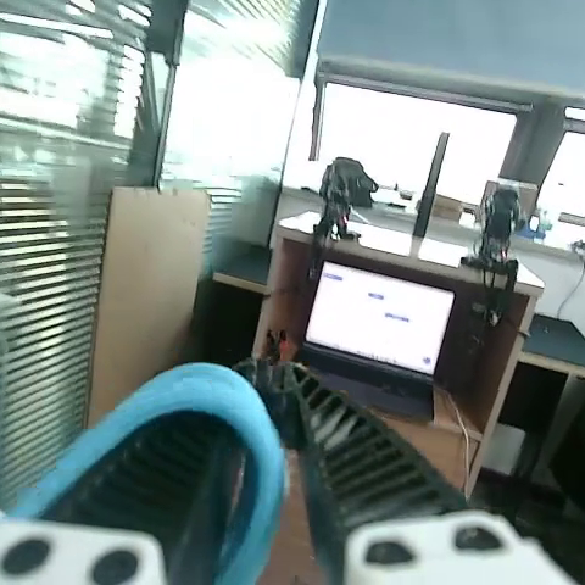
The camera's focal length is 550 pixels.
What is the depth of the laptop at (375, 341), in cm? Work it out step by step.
Actual span: about 31.9 cm
Endpoints: (309, 325), (438, 356)
Span in the image = sqrt((438 - 309)^2 + (356 - 325)^2) = 133 px
Depth = focal length * actual span / span in the image = 550 * 31.9 / 133 = 131.9 cm
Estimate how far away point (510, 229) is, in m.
1.02
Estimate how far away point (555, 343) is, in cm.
163.8
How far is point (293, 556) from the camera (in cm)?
124.8
